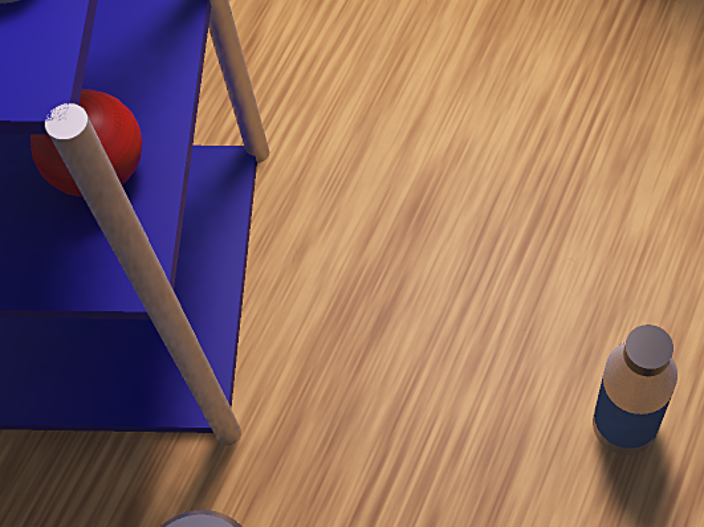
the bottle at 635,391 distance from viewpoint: 81.4 centimetres
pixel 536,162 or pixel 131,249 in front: pixel 131,249
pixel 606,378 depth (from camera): 83.3 centimetres
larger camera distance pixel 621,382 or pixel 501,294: pixel 501,294
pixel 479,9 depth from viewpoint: 109.7 centimetres
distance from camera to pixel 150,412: 94.7 centimetres
